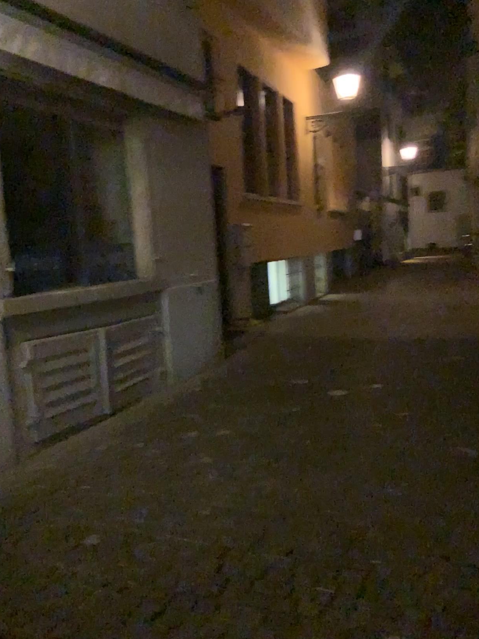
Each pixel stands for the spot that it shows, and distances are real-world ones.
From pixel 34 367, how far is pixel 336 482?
234 cm

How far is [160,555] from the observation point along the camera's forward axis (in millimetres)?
3053

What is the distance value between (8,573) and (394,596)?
1746 millimetres

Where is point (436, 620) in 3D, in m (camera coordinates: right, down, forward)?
(0.78, 1.20, 2.51)

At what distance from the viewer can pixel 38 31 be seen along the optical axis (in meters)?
4.27

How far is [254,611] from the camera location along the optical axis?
260cm

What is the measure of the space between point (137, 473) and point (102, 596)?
53.6 inches

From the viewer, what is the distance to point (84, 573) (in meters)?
2.91

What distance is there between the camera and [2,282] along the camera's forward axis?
14.3 feet

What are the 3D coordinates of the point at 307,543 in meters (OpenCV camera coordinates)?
(0.34, 1.12, 3.15)

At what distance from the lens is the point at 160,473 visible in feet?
13.3

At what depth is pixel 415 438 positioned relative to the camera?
15.0ft

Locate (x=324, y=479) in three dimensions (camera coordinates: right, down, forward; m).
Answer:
(0.54, 1.00, 3.94)

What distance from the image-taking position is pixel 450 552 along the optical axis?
303 cm

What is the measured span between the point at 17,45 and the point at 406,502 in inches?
149

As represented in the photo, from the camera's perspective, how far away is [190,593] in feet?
8.96
